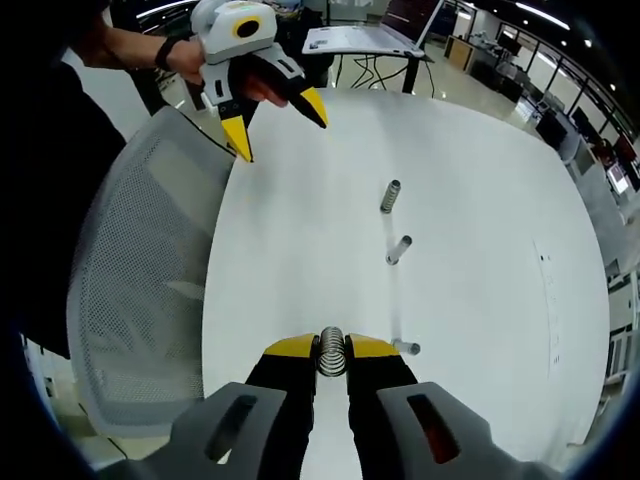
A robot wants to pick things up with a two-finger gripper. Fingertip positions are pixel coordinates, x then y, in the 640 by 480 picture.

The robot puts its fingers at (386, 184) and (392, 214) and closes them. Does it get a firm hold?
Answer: Yes

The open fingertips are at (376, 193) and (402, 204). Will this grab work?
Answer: Yes

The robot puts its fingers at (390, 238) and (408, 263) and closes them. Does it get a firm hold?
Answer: Yes

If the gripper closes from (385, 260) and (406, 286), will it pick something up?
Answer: No

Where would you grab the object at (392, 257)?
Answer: [[380, 258], [415, 245]]

